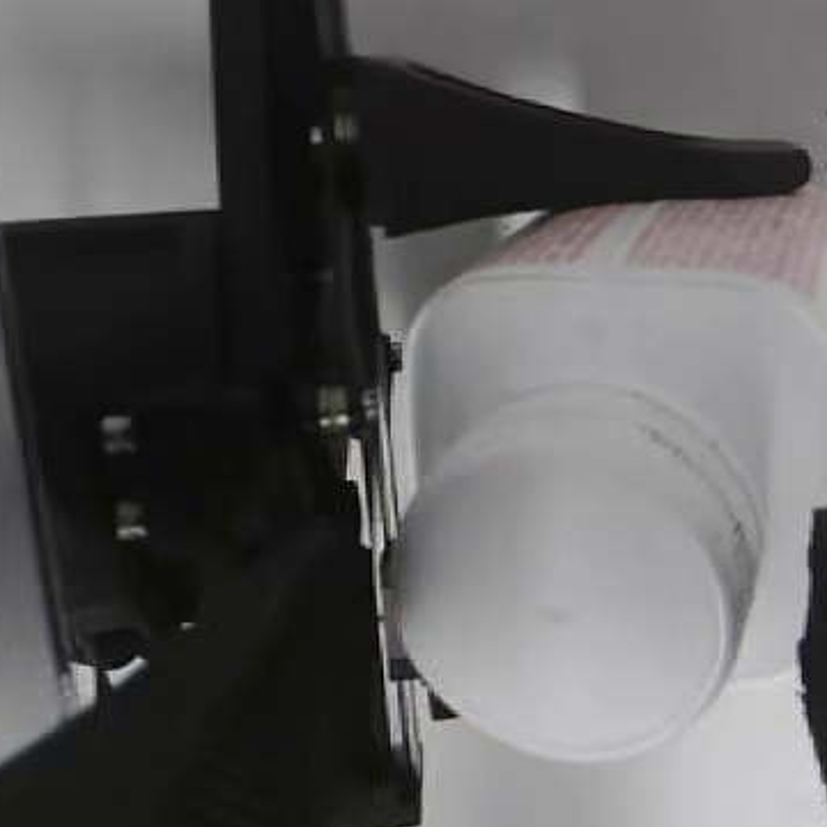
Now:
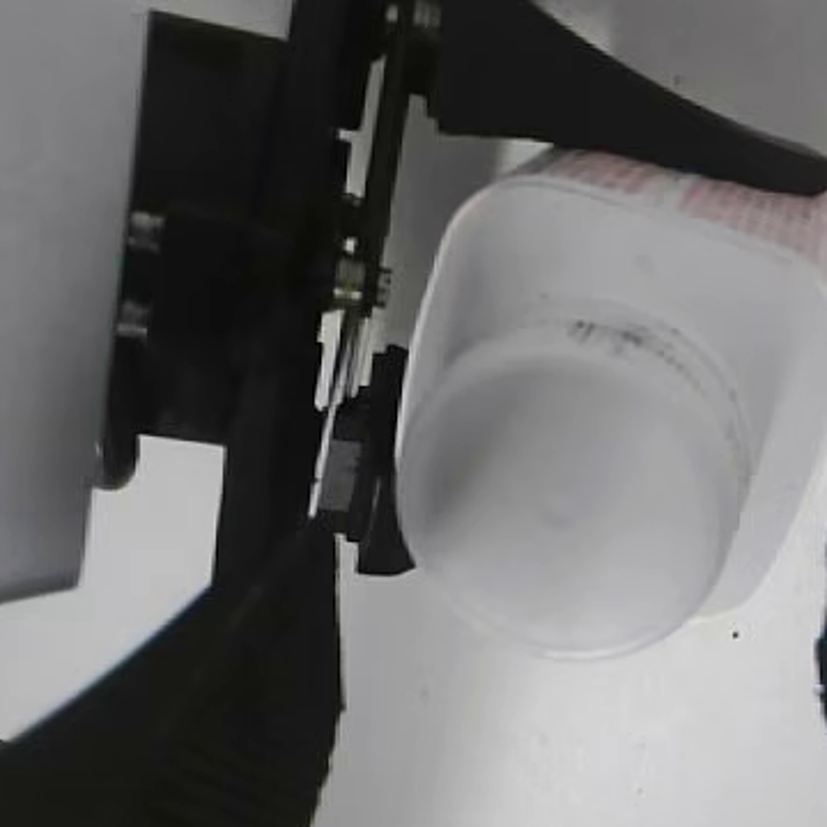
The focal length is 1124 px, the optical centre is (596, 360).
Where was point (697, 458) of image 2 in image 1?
[679, 523]
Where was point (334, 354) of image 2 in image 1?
[365, 490]
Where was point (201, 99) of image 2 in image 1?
[152, 280]
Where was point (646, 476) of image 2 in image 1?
[632, 554]
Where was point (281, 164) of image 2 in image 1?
[241, 322]
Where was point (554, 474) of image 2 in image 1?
[540, 573]
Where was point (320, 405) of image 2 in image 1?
[360, 545]
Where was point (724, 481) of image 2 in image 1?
[716, 540]
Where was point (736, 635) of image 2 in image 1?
out of view
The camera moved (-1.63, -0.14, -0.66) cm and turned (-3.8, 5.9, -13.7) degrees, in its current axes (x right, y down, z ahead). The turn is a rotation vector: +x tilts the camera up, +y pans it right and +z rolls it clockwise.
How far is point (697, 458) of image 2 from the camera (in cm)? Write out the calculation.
Match in image 1: (679, 523)
Lens distortion: small
Corrected for the turn = (679, 523) rotated by (3.8, -5.9, 13.7) degrees = (532, 449)
Disparity in x = 532 - 697 = -165 px
Pixels from centre = 532 - 596 = -64 px
Depth = (focal length * move right - pixels from centre * move ahead) / disparity = (1124 * (-1.63) - (-64) * (-0.66)) / (-165) = (-1832.12 - 42.24) / (-165) = -1874.36 / (-165) = 11.4 cm
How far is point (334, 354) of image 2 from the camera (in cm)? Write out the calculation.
Match in image 1: (365, 490)
Lens distortion: small
Corrected for the turn = (365, 490) rotated by (3.8, -5.9, 13.7) degrees = (227, 344)
Disparity in x = 227 - 334 = -107 px
Pixels from centre = 227 - 596 = -369 px
Depth = (focal length * move right - pixels from centre * move ahead) / disparity = (1124 * (-1.63) - (-369) * (-0.66)) / (-107) = (-1832.12 - 243.54) / (-107) = -2075.66 / (-107) = 19.4 cm
